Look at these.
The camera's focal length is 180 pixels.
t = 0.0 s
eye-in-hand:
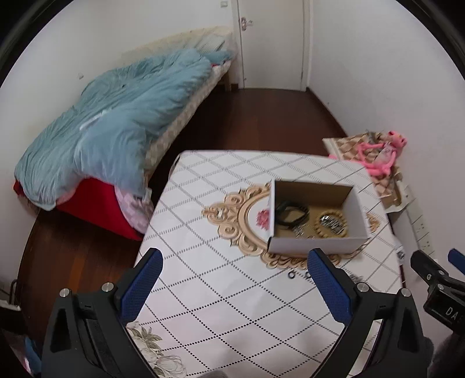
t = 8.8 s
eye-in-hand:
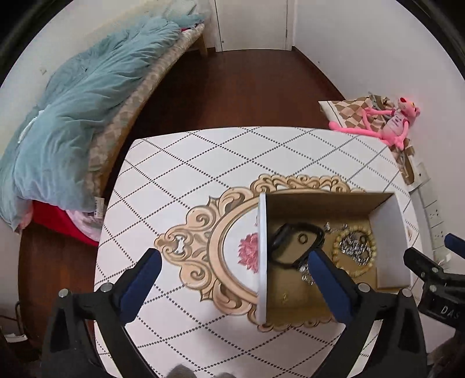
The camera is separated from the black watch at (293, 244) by 21 centimetres.
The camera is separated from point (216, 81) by 123 centimetres.
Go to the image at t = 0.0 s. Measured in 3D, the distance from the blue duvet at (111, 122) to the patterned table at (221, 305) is 55 centimetres.
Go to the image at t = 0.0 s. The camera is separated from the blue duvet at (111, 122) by 40 centimetres.
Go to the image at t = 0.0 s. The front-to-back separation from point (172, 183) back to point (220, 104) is 135 centimetres.
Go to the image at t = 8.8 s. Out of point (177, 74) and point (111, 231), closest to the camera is point (111, 231).
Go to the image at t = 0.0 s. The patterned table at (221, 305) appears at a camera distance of 26 centimetres.
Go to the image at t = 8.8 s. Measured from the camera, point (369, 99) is 59 centimetres away.
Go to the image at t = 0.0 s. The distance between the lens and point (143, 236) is 61 centimetres.
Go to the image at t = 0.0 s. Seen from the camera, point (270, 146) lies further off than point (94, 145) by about 87 centimetres.
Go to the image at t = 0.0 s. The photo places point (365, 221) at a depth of 25 centimetres.
